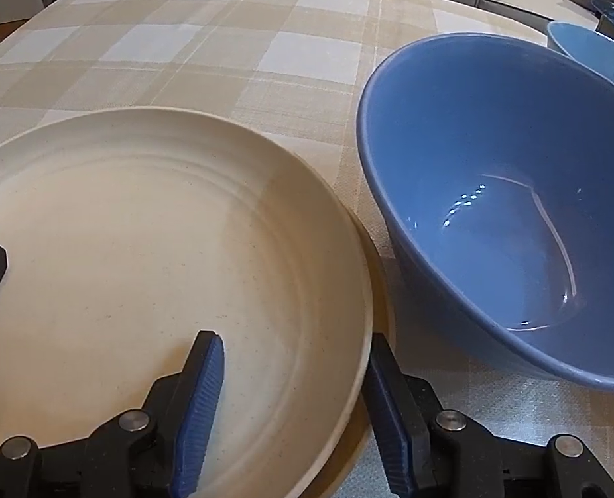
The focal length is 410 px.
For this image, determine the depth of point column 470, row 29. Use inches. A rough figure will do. 15in
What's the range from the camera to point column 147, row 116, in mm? 168mm
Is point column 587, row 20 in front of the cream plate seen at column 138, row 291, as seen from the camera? no
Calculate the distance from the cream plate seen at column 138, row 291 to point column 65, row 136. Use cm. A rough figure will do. 9cm
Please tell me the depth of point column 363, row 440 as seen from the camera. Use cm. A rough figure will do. 11cm
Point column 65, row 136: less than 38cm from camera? yes
